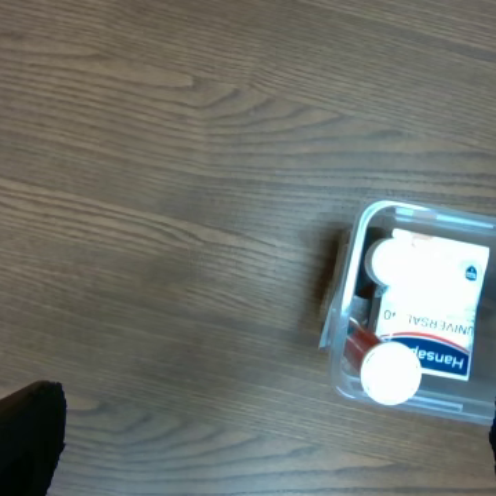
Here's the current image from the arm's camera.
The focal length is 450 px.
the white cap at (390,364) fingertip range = 0.164 meters
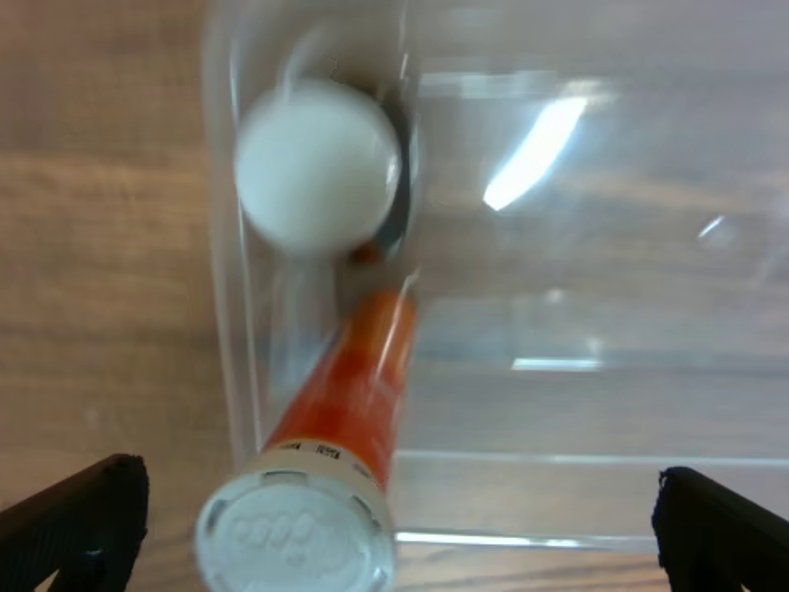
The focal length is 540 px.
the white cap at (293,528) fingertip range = 0.020 meters
